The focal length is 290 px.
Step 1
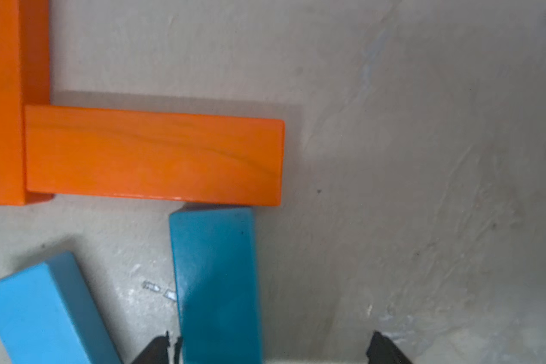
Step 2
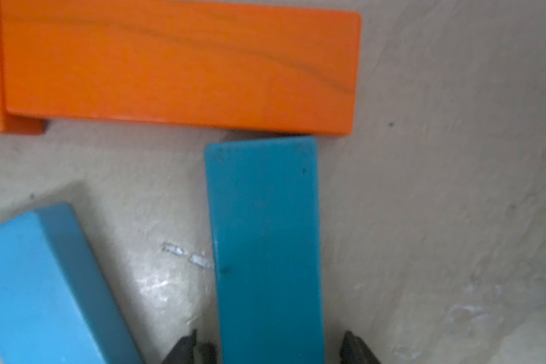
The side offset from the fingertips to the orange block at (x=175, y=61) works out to 25 millimetres left.
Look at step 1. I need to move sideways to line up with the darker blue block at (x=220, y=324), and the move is 19 millimetres left.
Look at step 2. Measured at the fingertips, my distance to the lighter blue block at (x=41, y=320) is 69 millimetres.
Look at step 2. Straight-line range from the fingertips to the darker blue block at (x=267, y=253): 41 millimetres.
